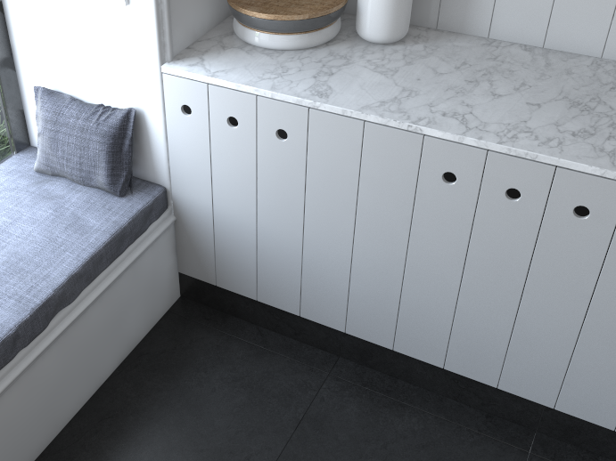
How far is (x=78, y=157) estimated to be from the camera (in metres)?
2.36

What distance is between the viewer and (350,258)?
229 cm

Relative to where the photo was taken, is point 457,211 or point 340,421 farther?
point 340,421

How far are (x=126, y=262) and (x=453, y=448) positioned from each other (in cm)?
108

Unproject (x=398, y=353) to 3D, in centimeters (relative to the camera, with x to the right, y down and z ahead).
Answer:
(27, 37, 243)

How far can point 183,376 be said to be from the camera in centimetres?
245

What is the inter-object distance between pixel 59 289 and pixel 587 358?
1.39m

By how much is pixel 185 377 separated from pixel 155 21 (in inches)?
42.8

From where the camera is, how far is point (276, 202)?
229 centimetres

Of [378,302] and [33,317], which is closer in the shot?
[33,317]

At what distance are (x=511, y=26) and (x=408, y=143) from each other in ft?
1.92

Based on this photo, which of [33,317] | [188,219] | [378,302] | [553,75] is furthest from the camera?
[188,219]

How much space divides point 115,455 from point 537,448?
46.5 inches

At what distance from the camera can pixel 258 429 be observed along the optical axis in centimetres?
231

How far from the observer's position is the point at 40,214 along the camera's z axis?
229cm

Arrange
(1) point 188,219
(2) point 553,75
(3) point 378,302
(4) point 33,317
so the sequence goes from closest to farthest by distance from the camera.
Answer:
1. (4) point 33,317
2. (2) point 553,75
3. (3) point 378,302
4. (1) point 188,219

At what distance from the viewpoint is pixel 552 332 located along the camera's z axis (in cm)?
213

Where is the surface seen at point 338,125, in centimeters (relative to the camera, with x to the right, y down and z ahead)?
(8, -27, 205)

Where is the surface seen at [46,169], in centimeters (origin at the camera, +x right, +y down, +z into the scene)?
(-83, -20, 244)

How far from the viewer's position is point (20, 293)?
2.03 metres

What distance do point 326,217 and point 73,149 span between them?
812mm

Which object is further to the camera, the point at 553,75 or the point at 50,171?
the point at 50,171

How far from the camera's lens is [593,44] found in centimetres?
225
